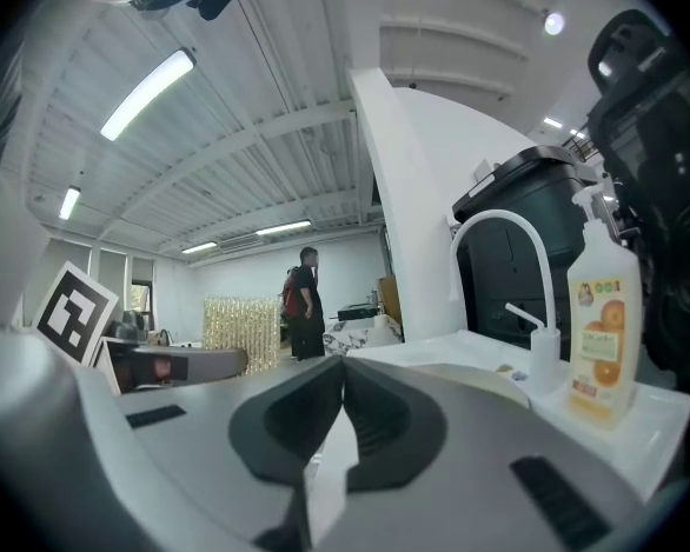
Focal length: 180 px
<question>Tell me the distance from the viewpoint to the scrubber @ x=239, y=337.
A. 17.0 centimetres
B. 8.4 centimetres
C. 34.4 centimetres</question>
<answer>A</answer>
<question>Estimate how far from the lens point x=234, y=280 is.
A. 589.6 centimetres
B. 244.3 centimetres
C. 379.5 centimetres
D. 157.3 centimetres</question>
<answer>C</answer>
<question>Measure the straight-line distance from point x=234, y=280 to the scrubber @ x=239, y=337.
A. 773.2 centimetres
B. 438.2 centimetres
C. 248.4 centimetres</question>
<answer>B</answer>
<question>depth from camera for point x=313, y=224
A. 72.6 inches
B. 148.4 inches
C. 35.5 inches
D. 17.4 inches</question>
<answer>B</answer>
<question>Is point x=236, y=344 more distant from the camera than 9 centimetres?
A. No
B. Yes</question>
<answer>B</answer>
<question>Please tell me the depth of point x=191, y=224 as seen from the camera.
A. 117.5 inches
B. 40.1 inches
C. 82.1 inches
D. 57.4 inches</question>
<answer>A</answer>
